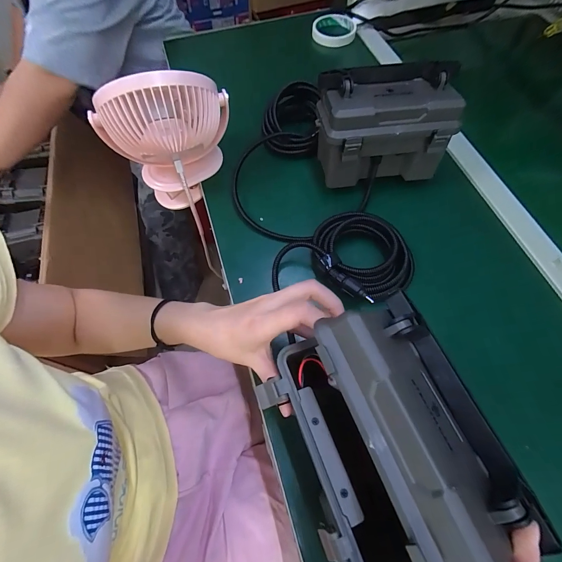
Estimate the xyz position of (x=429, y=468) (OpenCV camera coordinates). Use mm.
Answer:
(84, 106, 172)

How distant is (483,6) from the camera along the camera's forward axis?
75.9 centimetres

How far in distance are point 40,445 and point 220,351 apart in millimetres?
140

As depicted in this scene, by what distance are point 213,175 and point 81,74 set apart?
0.301 meters

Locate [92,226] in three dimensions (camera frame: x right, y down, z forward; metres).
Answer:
(-0.516, -0.148, 0.830)

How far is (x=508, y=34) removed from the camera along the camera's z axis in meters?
0.749

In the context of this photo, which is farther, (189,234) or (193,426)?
(189,234)

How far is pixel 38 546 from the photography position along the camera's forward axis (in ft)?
0.555

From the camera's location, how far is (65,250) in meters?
0.839

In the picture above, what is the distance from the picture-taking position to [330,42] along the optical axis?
62.4 centimetres

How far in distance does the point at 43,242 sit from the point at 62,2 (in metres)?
0.468

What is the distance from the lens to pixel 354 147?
38.2 centimetres

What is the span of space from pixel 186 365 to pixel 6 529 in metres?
0.330

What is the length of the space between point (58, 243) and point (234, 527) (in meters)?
0.816

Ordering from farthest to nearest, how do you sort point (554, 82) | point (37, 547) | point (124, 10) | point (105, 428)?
point (554, 82) → point (124, 10) → point (105, 428) → point (37, 547)

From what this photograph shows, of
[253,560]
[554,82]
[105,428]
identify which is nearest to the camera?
[105,428]

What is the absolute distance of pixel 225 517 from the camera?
0.382 meters

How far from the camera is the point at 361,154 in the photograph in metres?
0.400

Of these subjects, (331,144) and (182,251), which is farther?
(182,251)

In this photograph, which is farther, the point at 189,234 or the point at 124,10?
the point at 189,234

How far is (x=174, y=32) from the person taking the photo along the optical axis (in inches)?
28.53

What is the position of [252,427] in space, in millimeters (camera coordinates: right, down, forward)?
(-44, 230, 476)

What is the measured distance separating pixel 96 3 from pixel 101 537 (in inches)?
28.83
